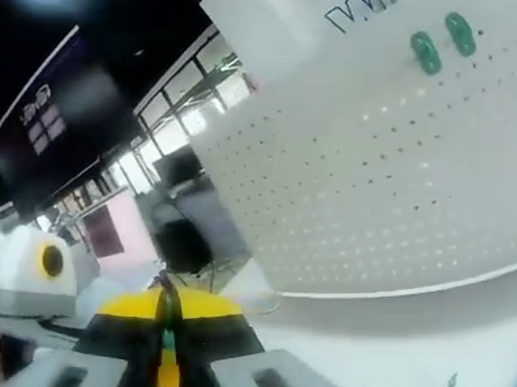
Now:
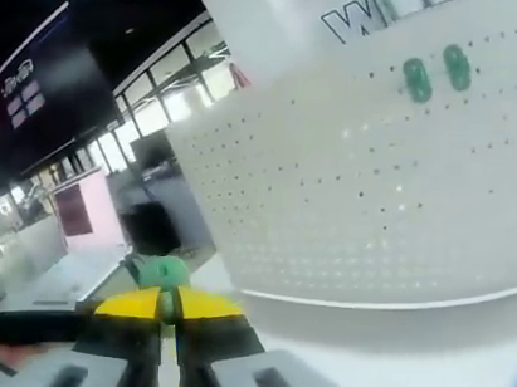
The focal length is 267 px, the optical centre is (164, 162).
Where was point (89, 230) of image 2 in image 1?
[121, 250]
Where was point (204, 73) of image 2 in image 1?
[218, 87]
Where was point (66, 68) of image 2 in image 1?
[83, 89]
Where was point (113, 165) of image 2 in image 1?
[138, 187]
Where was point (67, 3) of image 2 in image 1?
[77, 26]
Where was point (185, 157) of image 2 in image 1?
[211, 164]
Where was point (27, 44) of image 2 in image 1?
[42, 70]
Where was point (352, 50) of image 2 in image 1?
[359, 34]
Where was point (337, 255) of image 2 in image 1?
[372, 243]
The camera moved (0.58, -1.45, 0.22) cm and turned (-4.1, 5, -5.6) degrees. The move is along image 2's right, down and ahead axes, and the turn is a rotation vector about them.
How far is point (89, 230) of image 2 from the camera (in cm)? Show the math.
Match in image 1: (121, 250)
Lens distortion: small
Without the rotation = (121, 250) rotated by (4.1, -5, 5.6) degrees = (90, 225)
Shift in y = 225 - 230 = -5 px, too small to triangulate
Depth ~ 79.4 cm
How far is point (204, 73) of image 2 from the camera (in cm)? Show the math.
Match in image 1: (218, 87)
Lens distortion: small
Without the rotation = (218, 87) rotated by (4.1, -5, 5.6) degrees = (203, 72)
Shift in x = 203 - 204 = -1 px, too small to triangulate
Depth ~ 400.5 cm
